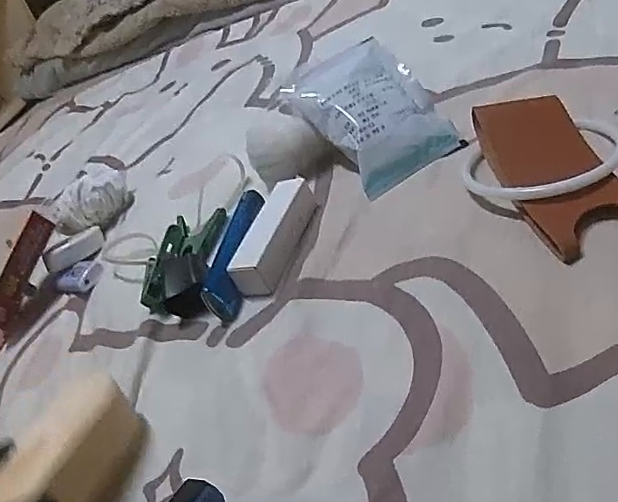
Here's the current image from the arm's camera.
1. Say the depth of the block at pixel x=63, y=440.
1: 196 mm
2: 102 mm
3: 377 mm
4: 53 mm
1
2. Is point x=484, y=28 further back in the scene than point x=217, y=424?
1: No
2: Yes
2
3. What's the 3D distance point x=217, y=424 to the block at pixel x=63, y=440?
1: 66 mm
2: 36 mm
1
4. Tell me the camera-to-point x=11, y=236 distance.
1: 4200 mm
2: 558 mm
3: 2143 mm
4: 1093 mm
2
